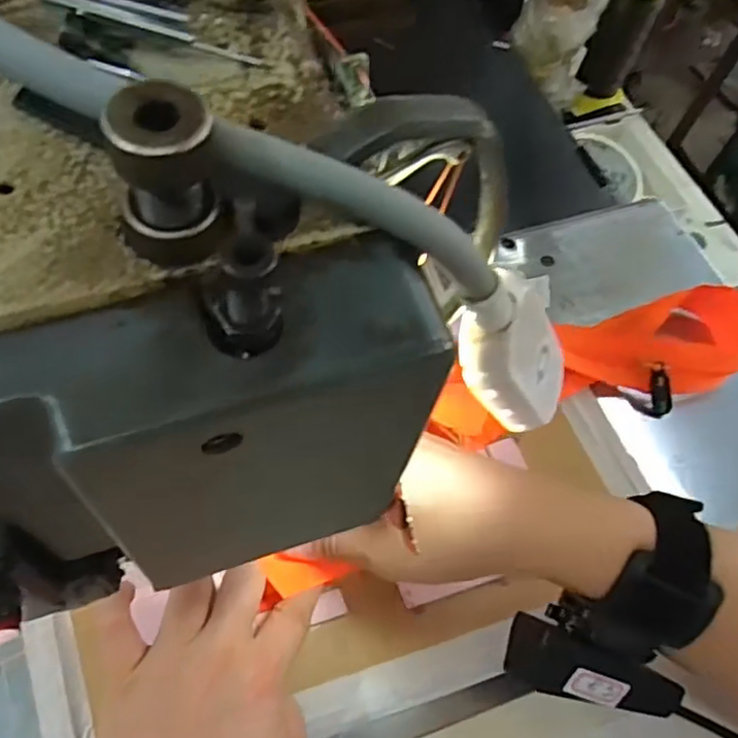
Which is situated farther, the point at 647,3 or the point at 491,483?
the point at 647,3

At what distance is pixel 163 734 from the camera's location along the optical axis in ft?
0.70

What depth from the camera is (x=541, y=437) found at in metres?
0.39

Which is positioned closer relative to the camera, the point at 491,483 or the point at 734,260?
the point at 491,483

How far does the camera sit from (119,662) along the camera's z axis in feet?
0.77

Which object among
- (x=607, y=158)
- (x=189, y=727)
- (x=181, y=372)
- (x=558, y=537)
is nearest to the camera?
(x=181, y=372)

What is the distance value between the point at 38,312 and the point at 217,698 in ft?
0.61

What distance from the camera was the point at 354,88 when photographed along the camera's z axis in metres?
0.18

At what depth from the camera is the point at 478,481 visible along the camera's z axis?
0.27 m

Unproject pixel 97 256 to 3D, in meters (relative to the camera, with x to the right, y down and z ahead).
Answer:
(-0.053, -0.021, 0.119)

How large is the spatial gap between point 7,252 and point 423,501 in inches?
7.64

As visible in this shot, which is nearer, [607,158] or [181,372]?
[181,372]

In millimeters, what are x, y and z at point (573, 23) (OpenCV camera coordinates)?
(172, -294, 632)

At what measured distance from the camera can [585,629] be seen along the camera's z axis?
27.5 centimetres

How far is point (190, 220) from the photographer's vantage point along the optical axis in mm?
119

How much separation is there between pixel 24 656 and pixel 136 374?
24.8 cm

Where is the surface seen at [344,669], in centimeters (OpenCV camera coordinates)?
(-1.3, 15.6, 30.5)

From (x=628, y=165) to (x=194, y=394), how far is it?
0.61 metres

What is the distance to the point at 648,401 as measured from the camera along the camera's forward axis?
409 millimetres

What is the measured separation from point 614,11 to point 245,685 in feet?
2.23

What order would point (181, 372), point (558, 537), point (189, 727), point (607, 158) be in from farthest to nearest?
point (607, 158), point (558, 537), point (189, 727), point (181, 372)

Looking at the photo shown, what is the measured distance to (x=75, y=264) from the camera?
0.385 feet

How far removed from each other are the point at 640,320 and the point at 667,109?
4.837 feet
